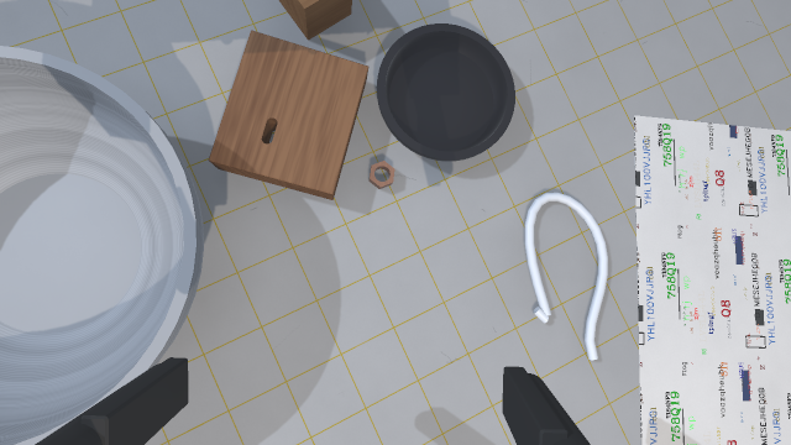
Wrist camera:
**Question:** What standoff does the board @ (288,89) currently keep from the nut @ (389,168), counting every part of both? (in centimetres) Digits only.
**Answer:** 1.5

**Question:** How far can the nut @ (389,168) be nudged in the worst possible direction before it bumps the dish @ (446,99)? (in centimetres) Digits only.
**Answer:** 1.3

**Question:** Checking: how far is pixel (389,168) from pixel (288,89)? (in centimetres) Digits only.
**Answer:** 6.5

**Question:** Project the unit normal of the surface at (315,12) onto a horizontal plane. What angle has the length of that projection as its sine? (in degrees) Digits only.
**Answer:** 90

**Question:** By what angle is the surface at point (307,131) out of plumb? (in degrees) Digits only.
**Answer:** 90

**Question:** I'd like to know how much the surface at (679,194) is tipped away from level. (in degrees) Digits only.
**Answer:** 0

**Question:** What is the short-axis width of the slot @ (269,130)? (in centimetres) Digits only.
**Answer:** 0.5

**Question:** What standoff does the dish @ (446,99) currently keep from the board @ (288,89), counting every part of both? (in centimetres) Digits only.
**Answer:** 0.6

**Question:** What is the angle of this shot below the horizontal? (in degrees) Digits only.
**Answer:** 80

